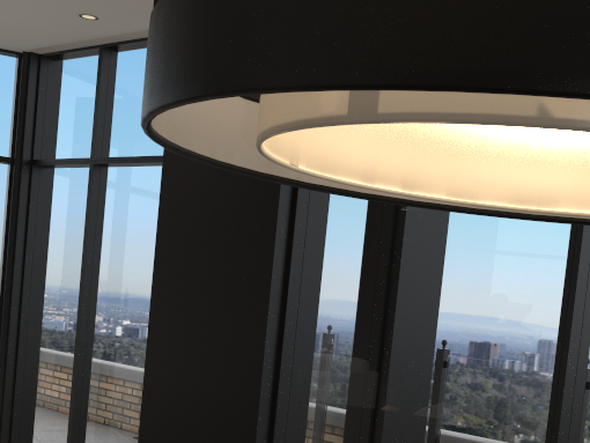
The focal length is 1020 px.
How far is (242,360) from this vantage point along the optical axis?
3500 millimetres

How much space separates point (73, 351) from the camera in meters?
6.58

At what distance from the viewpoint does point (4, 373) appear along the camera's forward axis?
693 centimetres

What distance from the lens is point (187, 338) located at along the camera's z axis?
12.2 ft

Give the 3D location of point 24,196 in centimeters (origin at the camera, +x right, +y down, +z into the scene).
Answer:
(-178, -15, 702)

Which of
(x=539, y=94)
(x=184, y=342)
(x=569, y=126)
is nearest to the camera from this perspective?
(x=539, y=94)

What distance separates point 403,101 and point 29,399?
674 centimetres

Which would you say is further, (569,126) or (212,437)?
(212,437)

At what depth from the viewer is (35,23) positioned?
6277 mm

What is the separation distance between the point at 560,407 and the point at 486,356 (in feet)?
1.05

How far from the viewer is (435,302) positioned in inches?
122

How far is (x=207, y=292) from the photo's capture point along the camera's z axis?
3.67 meters

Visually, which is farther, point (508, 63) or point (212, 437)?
point (212, 437)

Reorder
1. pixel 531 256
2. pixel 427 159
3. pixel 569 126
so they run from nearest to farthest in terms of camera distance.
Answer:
pixel 569 126 < pixel 427 159 < pixel 531 256

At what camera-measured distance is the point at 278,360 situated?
3.47 m

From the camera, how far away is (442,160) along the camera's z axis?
2.17ft

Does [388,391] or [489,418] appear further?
[388,391]

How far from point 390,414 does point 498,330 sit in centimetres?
48

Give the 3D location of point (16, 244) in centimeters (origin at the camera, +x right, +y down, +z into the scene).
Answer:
(-184, 17, 697)

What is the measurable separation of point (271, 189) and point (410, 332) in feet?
2.35

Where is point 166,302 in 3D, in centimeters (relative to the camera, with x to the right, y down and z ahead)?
(-48, 30, 384)

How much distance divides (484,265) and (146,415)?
1540mm

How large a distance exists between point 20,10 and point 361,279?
3.47 meters
